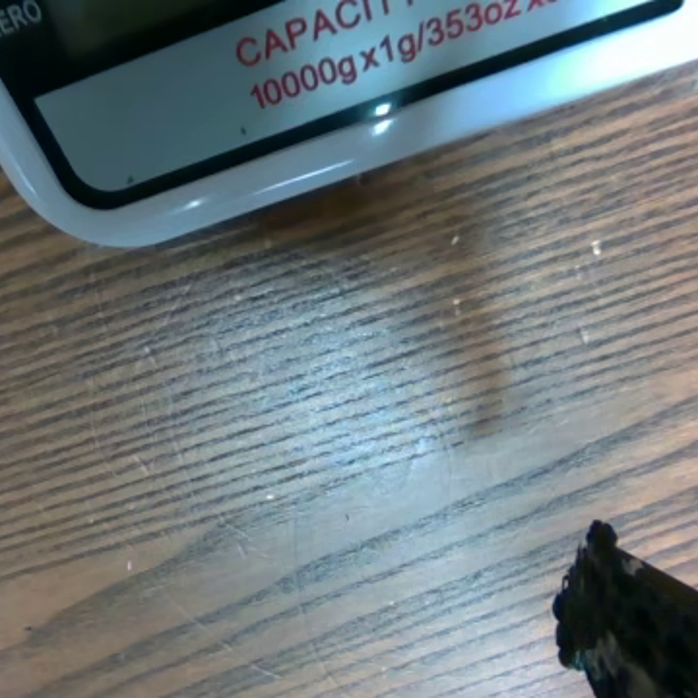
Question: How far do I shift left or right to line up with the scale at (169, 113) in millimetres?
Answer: Left 11 millimeters

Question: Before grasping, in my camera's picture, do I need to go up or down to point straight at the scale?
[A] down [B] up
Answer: B

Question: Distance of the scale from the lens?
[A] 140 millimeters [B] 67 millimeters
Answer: B

